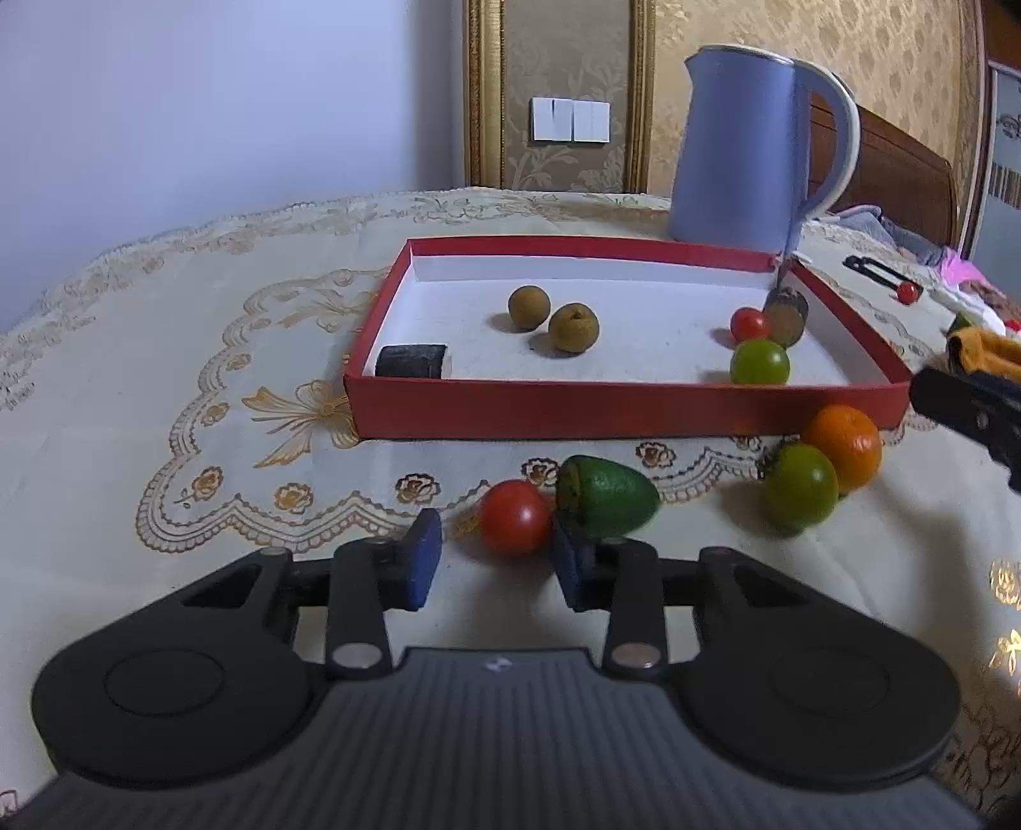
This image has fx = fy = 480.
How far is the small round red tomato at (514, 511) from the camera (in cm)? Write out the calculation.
True size: about 2.6 cm
Opposite edges: (514, 479), (514, 557)
Size in pixels = 557 - 479 = 78 px
Distance = focal length * true size / size in pixels = 480 * 2.6 / 78 = 16.0 cm
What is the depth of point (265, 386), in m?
0.242
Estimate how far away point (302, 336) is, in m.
0.287
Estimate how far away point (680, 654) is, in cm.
12.2
